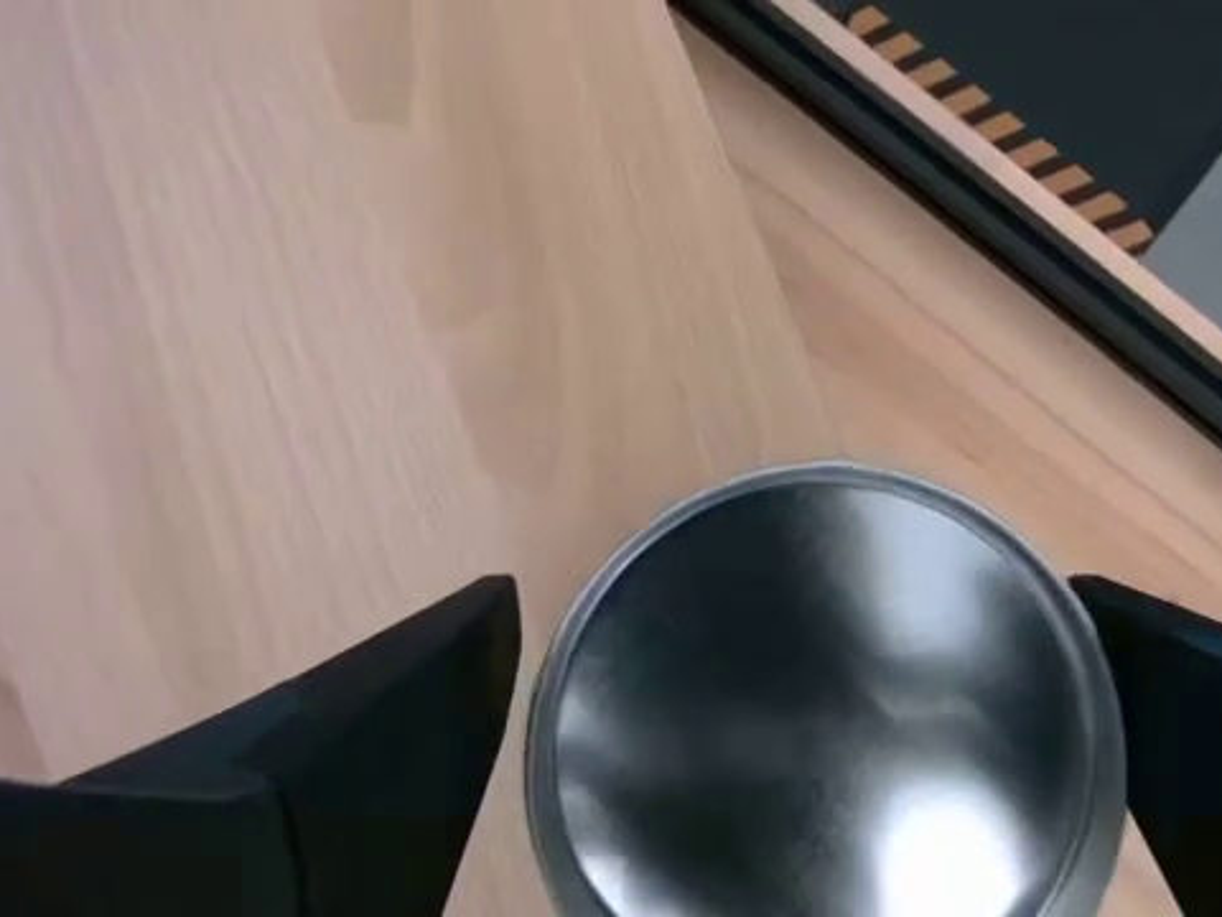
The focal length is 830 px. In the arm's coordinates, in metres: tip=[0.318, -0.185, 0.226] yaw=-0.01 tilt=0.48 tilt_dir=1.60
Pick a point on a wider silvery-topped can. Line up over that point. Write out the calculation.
Wider silvery-topped can: at (823, 729)
Where the gripper would land: (807, 605)
Error right in the image: about 0.001 m
Error up in the image: about -0.013 m
Image right, in the arm's axes = (cos(yaw), sin(yaw)) = (cos(-0.01), sin(-0.01)) = (1.000, -0.010)
Image up, in the arm's axes = (-sin(yaw), cos(yaw)) = (0.010, 1.000)
Move = error right * image right + error up * image up = 0.001 * (1.000, -0.010) + (-0.013) * (0.010, 1.000) = (0.001, -0.013) m
Goal = tip + move = (0.318, -0.185) + (0.001, -0.013) = (0.319, -0.198) m
Distance to move = sqrt(0.001^2 + (-0.013)^2) = 0.013 m
Already lined up (within 0.02 m)? 0.013 < 0.02, so yes
